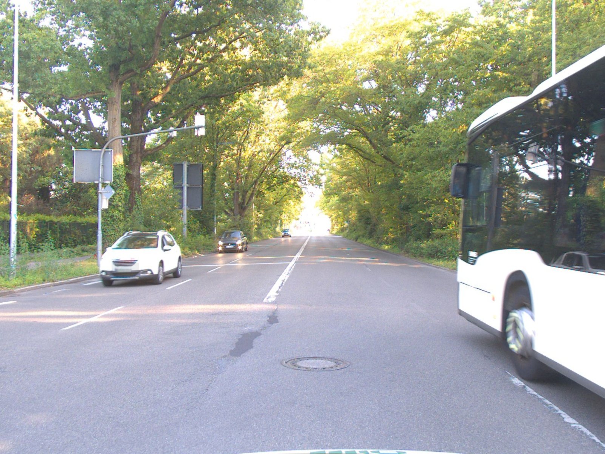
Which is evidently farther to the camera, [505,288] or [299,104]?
[299,104]

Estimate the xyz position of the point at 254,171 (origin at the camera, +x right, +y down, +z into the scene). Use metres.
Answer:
(-5.20, -5.67, 66.19)

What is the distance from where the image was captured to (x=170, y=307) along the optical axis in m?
12.4

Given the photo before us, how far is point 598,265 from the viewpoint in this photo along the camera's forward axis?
4.64 metres

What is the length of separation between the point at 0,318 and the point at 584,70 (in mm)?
10510

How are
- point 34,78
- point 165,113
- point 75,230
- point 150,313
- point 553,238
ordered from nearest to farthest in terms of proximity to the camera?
point 553,238
point 150,313
point 34,78
point 165,113
point 75,230

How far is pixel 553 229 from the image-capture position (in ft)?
19.2

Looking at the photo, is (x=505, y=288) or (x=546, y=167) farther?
(x=505, y=288)

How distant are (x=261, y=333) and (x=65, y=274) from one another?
14112 mm

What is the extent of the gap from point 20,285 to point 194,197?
79.8ft

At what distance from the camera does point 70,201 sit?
55.0 m

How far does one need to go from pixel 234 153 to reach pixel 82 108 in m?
35.4

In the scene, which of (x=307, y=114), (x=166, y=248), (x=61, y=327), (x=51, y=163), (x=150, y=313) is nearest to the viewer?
(x=61, y=327)

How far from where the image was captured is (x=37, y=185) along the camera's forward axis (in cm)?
4883

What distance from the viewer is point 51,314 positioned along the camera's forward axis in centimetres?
1178

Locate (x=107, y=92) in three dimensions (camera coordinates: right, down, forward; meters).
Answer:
(-8.45, -5.55, 26.79)

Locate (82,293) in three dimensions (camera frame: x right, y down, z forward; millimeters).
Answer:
(-5705, 1644, 16122)

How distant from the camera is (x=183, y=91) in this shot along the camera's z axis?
31.2 meters

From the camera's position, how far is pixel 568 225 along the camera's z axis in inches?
223

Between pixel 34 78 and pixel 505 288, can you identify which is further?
pixel 34 78

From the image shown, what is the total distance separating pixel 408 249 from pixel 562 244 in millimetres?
30515

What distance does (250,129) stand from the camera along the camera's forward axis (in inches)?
2443

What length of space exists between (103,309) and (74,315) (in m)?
0.82
